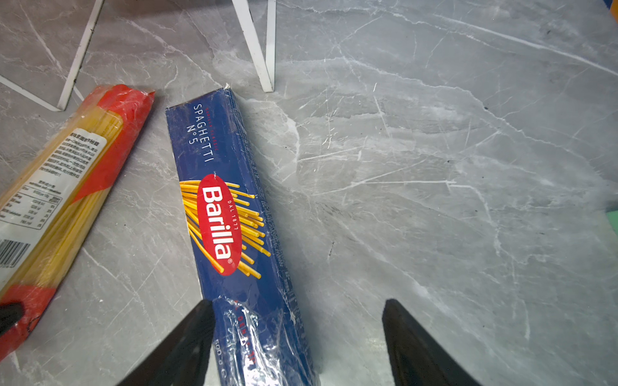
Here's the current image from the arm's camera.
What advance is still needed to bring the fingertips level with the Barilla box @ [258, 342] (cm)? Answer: The approach depth from the fingertips to the Barilla box @ [258, 342] is about 2.7cm.
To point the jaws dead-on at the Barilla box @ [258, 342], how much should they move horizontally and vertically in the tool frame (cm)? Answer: The sideways and vertical offset from the gripper's axis to the Barilla box @ [258, 342] is 2.8cm to the left and 7.0cm down.
